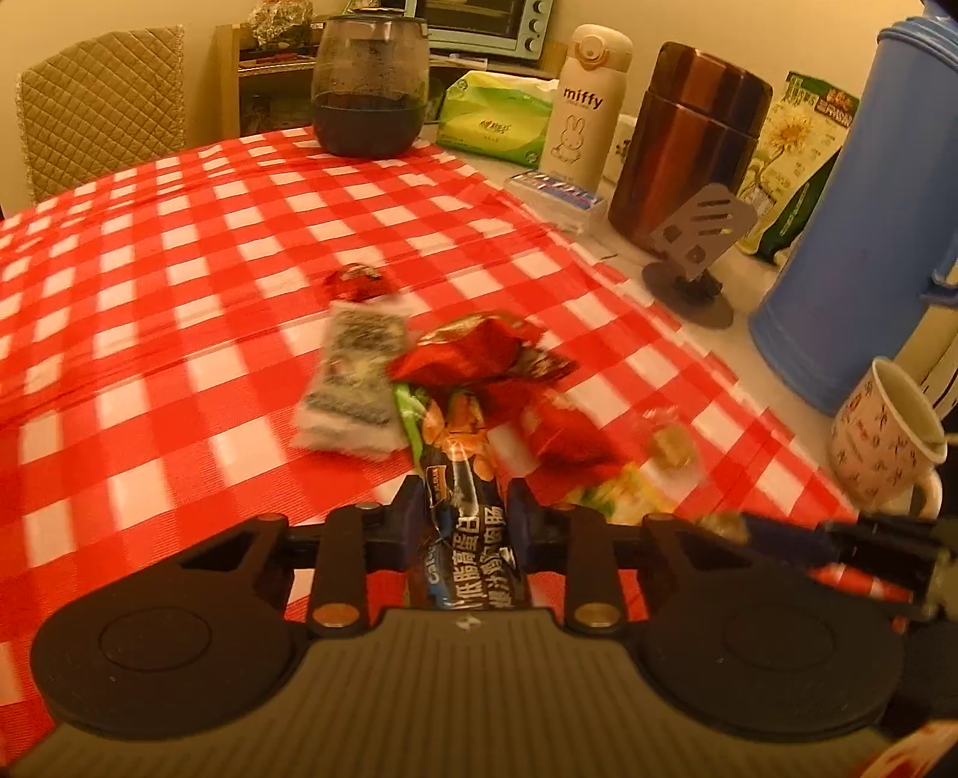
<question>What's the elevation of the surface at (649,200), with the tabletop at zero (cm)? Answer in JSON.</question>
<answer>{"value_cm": 4.2}</answer>
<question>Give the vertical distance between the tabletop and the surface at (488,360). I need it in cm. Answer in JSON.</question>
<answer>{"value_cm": 3.3}</answer>
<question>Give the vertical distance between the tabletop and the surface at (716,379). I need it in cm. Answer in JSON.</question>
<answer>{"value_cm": 0.0}</answer>
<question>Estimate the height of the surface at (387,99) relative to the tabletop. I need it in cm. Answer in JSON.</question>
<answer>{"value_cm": 6.8}</answer>
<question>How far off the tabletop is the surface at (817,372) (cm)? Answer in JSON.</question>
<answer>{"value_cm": 2.3}</answer>
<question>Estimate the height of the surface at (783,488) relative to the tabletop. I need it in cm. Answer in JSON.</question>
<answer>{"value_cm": 0.0}</answer>
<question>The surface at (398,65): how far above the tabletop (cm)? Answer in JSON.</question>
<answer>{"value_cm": 10.5}</answer>
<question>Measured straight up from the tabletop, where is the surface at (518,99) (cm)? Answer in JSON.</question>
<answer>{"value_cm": 7.4}</answer>
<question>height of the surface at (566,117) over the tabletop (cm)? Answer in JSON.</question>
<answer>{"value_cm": 8.2}</answer>
